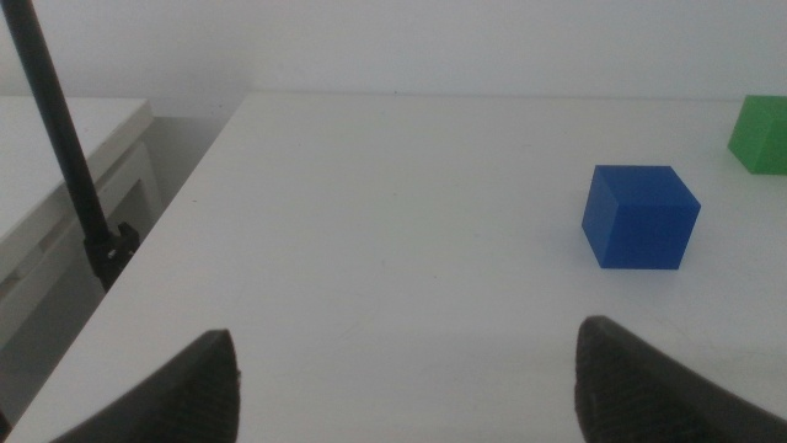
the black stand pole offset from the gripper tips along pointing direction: 12.8 inches
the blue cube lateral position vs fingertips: Right: 5.7 inches
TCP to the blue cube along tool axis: 8.3 inches
